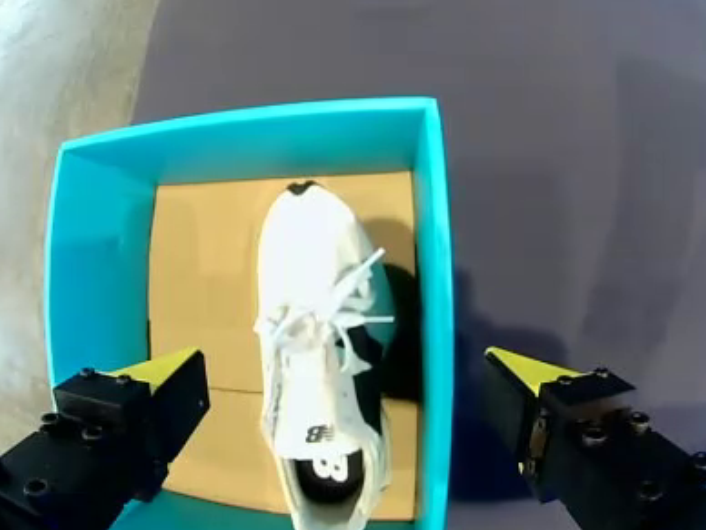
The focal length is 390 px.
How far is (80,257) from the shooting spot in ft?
0.90

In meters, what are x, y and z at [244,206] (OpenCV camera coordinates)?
(-0.106, -0.055, 0.364)

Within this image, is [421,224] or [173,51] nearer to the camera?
[421,224]

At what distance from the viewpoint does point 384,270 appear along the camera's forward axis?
348 mm

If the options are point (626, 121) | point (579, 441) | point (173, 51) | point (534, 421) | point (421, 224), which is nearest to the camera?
point (579, 441)

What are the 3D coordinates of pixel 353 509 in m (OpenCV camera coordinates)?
(0.002, 0.196, 0.263)

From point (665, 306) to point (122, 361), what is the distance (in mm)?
569

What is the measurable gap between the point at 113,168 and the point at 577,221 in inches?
17.78

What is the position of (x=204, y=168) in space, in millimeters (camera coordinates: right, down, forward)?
(-134, -84, 321)

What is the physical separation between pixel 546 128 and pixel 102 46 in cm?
189.3

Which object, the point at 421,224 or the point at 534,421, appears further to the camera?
the point at 421,224

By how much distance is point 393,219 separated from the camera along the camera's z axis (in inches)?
13.79

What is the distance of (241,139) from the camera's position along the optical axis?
25.8cm

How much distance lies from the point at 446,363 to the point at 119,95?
165.6cm

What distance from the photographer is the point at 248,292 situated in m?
0.36

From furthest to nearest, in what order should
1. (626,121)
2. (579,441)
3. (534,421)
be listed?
1. (626,121)
2. (534,421)
3. (579,441)

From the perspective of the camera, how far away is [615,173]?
332mm

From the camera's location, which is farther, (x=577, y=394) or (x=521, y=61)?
(x=521, y=61)

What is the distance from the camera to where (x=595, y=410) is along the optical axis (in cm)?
7.2

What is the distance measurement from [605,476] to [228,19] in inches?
20.22

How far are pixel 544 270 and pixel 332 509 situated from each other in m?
0.28

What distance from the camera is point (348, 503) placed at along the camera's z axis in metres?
0.27

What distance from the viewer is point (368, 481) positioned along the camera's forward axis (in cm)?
25.4
